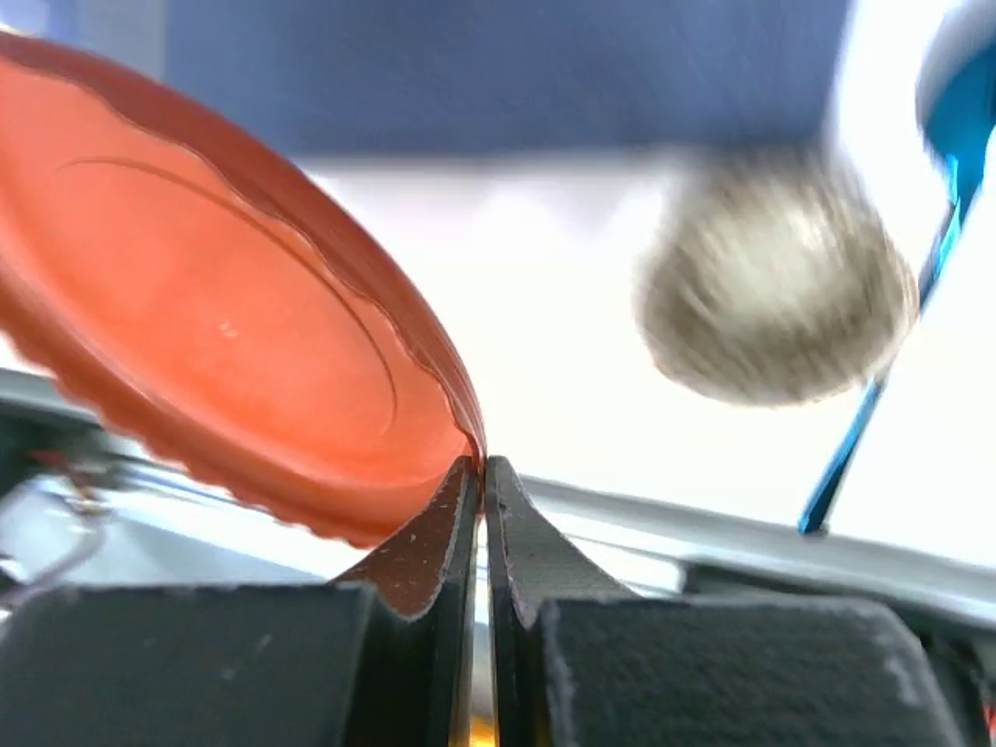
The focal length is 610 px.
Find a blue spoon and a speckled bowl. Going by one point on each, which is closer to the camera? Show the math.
Blue spoon: at (962, 117), depth ≈ 16.1 cm
Speckled bowl: at (780, 294), depth ≈ 21.0 cm
Comparison: 16.1 < 21.0
Closer: blue spoon
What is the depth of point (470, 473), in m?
0.127
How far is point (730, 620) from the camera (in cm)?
3.3
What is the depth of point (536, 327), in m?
0.256
